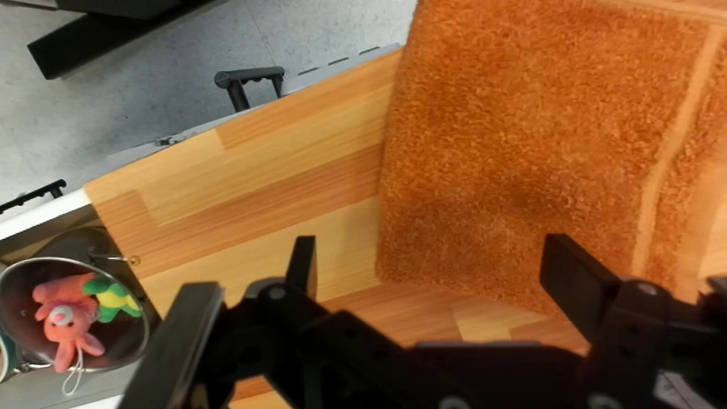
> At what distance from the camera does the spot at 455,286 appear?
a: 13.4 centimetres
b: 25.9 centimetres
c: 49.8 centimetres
b
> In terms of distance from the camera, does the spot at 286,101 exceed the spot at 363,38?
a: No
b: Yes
a
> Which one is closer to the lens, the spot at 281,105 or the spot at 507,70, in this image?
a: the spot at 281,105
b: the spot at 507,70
b
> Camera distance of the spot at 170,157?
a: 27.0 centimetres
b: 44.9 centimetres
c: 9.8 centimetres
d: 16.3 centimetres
a
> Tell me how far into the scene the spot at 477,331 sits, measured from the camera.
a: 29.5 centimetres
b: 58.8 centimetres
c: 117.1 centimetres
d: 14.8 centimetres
a
